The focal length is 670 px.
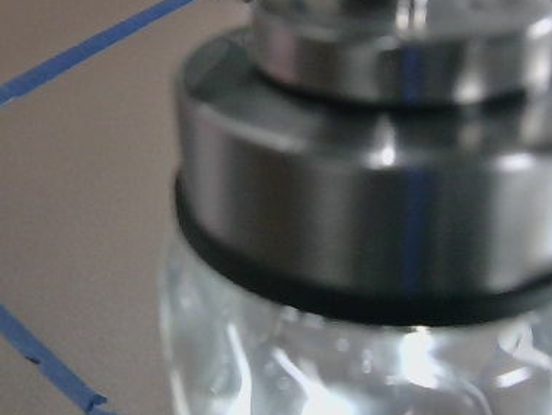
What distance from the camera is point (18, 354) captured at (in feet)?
0.894

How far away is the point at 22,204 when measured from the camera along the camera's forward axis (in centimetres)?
31.0

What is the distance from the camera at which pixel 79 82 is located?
0.378 meters

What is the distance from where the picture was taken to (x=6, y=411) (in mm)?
258

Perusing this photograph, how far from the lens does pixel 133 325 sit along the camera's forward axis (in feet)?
1.053

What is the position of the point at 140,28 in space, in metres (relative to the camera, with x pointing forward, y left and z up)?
(0.446, 0.089, 0.119)

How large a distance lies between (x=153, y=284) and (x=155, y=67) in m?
0.160

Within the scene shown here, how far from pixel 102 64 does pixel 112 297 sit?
152 millimetres

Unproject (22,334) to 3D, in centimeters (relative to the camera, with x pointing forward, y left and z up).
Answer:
(27.9, 10.2, -5.1)

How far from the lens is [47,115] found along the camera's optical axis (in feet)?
1.142

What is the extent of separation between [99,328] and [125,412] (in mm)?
39

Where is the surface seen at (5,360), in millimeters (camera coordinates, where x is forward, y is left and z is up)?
(267, 105, -59)

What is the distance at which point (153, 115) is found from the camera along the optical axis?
41.0 cm

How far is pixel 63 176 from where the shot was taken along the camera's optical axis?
33.5 centimetres

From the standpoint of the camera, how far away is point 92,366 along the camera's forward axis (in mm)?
295

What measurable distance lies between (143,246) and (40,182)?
6.0 cm
